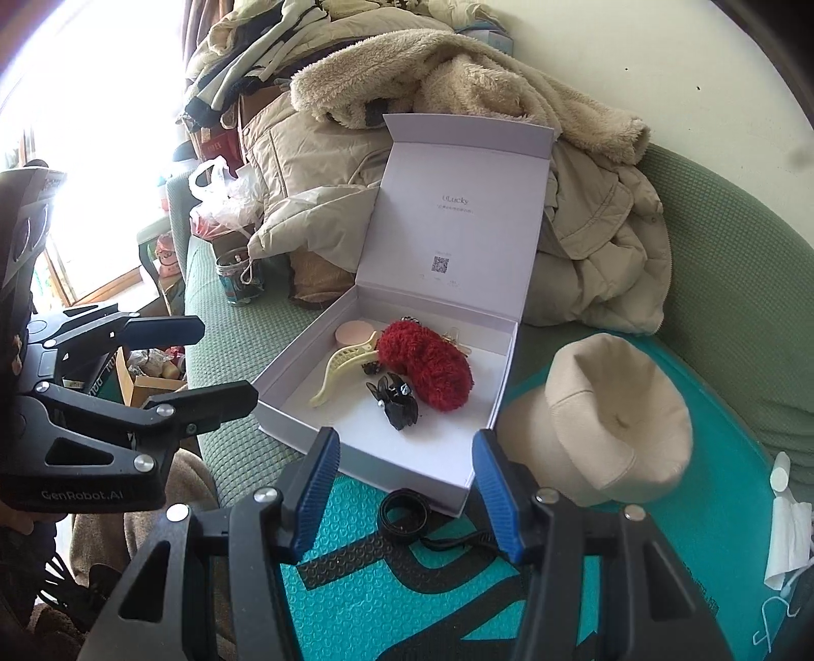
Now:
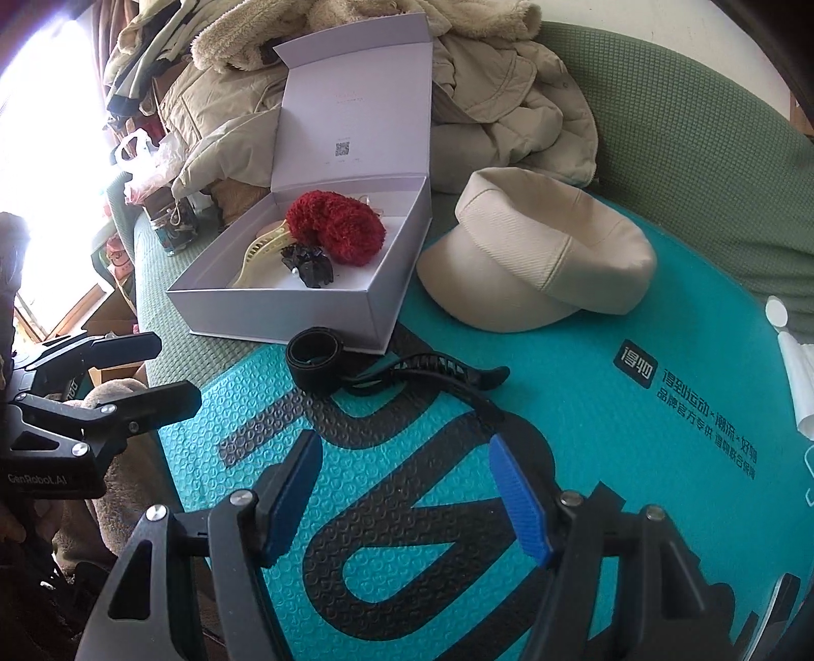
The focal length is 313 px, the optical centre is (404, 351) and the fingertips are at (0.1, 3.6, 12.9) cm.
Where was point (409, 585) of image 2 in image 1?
out of view
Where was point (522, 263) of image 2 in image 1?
[591, 471]
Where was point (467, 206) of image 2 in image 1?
[561, 401]
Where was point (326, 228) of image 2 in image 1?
[421, 373]
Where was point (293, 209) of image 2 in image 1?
[389, 340]
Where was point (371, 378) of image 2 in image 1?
[447, 540]
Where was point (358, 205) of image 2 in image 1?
[456, 357]
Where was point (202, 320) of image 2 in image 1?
[280, 432]
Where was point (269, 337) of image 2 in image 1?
[351, 472]
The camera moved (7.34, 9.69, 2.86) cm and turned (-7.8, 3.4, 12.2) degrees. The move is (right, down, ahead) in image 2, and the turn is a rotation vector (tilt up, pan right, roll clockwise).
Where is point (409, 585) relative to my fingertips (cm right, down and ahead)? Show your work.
In image 1: out of view, so can't triangulate
Depth by eye ~ 13.5 cm
Right of the camera ~ 0.2 cm
Down from the camera ~ 12.7 cm
From the fingertips = (right, down, depth) - fingertips = (0.2, 12.7, 13.5) - (0.1, 3.6, 12.9) = (0.1, 9.1, 0.6) cm
Between the fingers? no
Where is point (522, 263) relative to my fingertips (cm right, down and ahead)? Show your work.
In image 1: (591, 471)
Lens distortion: too large to triangulate
Depth by eye ~ 20.3 cm
Right of the camera ~ 8.3 cm
Down from the camera ~ -6.2 cm
From the fingertips = (right, down, depth) - fingertips = (8.3, -6.2, 20.3) - (0.1, 3.6, 12.9) = (8.2, -9.8, 7.4) cm
Between the fingers? no
